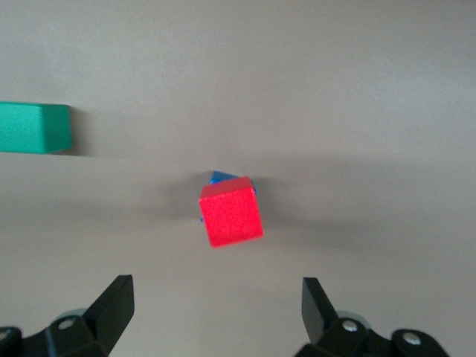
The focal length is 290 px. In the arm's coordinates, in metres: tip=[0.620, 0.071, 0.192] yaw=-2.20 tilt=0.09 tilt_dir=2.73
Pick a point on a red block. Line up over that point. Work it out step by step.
Red block: pixel (227, 202)
Where the gripper would land: (224, 224)
Gap right in the picture ≈ 0.002 m
Gap up in the picture ≈ 0.020 m
Picture right, in the arm's axes = (cos(yaw), sin(yaw)) = (cos(-2.20), sin(-2.20)) = (-0.589, -0.808)
Picture up, in the arm's axes = (-sin(yaw), cos(yaw)) = (0.808, -0.589)
Move = gap right * picture right + gap up * picture up = 0.002 * (-0.589, -0.808) + 0.020 * (0.808, -0.589) = (0.015, -0.013) m
Goal = tip + move = (0.620, 0.071) + (0.015, -0.013) = (0.635, 0.058) m
Length of the move = sqrt(0.015^2 + (-0.013)^2) = 0.01985 m
Lined up before moving (within 0.02 m)? 0.01985 < 0.02, so yes
